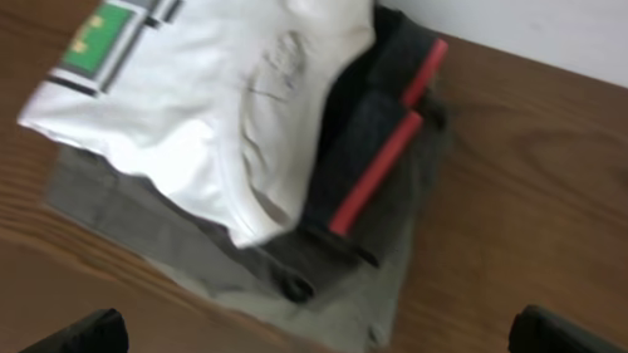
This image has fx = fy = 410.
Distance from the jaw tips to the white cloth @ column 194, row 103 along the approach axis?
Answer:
The white cloth lies ahead of the gripper tips, along the gripper axis, by 21.3 cm.
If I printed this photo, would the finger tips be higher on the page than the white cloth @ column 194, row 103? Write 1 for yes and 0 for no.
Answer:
0.
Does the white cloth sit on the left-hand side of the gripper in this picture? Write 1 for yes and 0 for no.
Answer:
1
